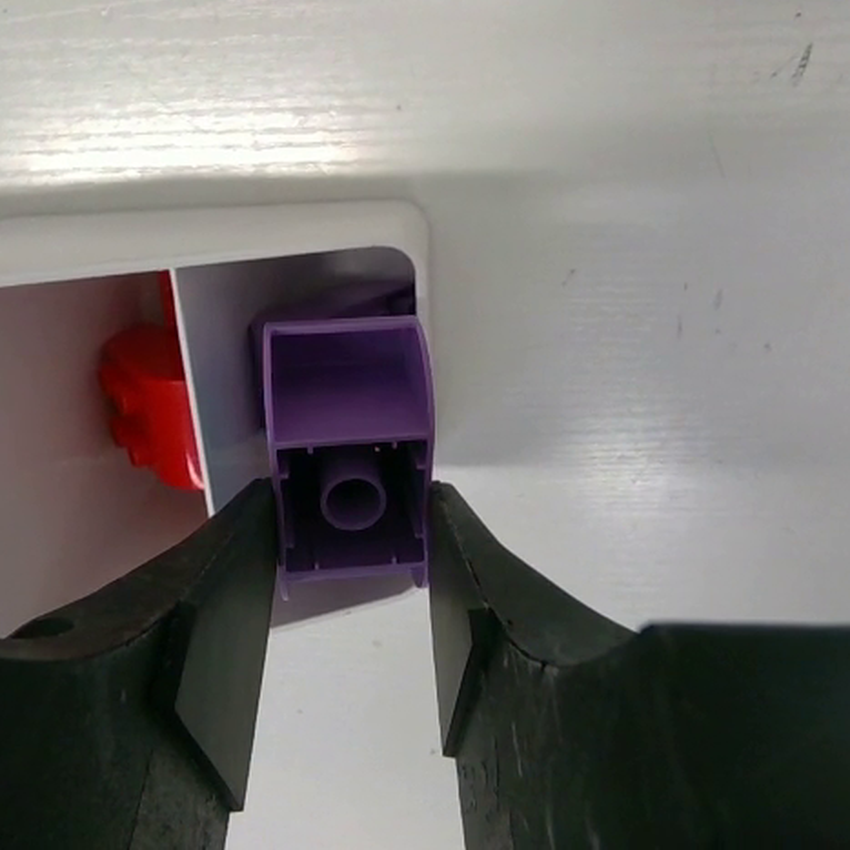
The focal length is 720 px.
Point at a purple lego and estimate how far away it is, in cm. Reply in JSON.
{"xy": [346, 381], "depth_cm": 15.1}
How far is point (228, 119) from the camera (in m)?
0.21
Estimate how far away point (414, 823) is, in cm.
32.7
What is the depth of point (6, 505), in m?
0.16
